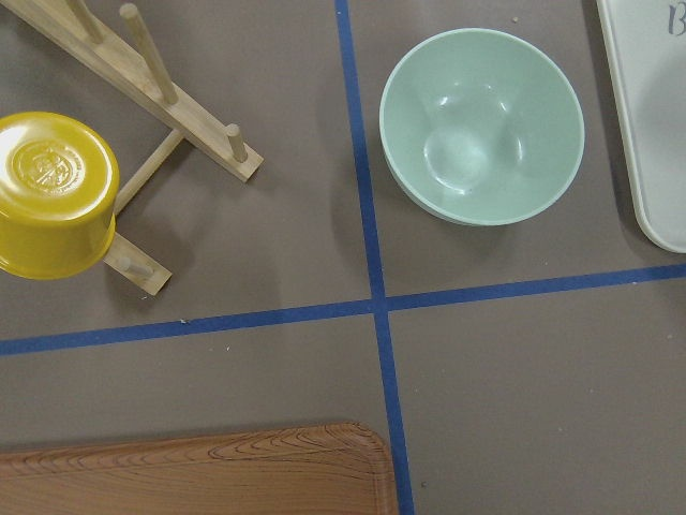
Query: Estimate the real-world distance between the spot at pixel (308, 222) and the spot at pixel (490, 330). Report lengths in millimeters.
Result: 152
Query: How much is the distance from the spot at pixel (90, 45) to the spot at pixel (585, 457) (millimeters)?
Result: 432
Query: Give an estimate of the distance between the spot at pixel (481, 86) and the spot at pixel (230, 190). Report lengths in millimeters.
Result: 194
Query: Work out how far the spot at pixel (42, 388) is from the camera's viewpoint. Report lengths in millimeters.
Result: 331
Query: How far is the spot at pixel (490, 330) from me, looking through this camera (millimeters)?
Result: 357
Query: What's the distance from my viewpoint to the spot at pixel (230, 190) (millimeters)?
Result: 360
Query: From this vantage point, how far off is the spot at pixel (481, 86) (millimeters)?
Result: 352
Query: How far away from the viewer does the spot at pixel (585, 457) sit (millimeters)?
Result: 347
